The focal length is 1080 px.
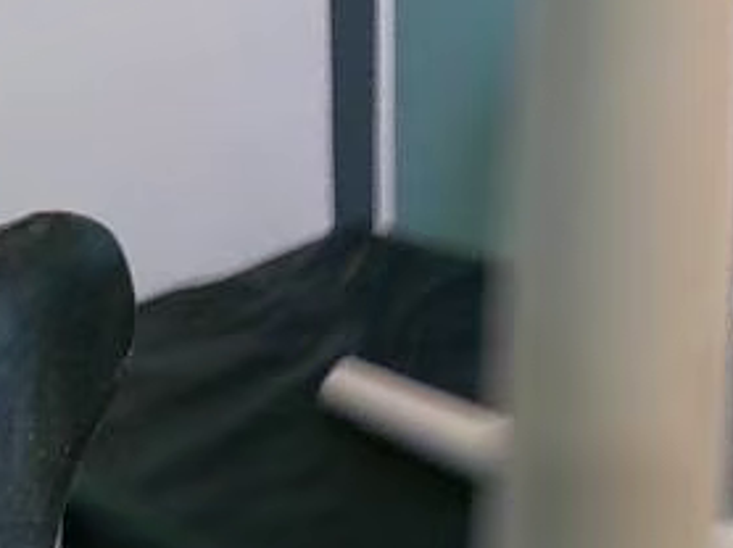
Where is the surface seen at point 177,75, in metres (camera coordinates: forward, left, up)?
(0.816, 0.145, 0.153)

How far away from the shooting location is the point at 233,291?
2.920 feet

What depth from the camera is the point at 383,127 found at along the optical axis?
0.991m

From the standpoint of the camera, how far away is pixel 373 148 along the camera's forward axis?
990 mm

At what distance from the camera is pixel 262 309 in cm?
89.2

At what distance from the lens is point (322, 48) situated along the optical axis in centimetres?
92.1

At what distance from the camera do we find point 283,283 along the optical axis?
0.923 m

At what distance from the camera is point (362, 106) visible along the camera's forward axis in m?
0.973

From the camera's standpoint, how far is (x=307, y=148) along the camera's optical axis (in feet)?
3.034

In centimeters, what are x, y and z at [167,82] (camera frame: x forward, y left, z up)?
(80.9, 15.2, 14.5)

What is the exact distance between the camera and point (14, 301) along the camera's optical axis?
0.256 ft
